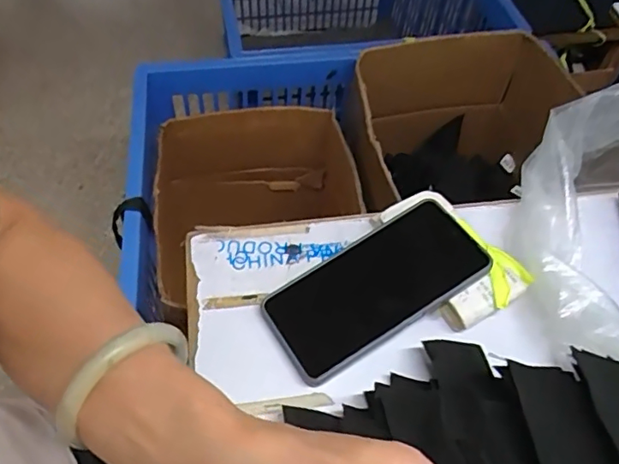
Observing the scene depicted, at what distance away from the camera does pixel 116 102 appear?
1572 millimetres

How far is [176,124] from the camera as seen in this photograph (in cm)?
98.8

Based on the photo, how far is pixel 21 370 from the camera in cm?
26.5

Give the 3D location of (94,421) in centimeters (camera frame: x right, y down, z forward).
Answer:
(-9.2, 8.2, 23.1)

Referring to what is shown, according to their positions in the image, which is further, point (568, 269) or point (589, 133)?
point (589, 133)

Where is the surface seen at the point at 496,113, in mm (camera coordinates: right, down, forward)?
(412, -262, 1213)

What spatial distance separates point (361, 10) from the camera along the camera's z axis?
5.788 feet

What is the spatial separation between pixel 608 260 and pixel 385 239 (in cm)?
18.9

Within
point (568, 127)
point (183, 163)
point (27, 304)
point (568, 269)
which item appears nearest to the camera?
point (27, 304)

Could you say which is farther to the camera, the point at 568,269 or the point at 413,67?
the point at 413,67

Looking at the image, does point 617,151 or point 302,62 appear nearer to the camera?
point 617,151

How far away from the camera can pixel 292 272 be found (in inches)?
17.33

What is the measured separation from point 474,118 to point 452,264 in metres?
0.892

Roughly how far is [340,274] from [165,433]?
235 mm

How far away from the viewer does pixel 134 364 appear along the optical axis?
23.7 cm

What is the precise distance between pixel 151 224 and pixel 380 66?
545 millimetres

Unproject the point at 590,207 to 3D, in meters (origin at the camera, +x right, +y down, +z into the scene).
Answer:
(0.254, -0.022, 0.499)

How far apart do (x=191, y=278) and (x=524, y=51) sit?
882mm

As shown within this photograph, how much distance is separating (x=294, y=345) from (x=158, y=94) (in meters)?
0.798

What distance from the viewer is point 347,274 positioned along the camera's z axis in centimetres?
42.7

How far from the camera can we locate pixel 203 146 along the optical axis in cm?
104.1

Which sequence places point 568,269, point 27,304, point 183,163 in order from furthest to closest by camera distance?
point 183,163 → point 568,269 → point 27,304

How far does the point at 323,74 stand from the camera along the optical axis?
1.094m
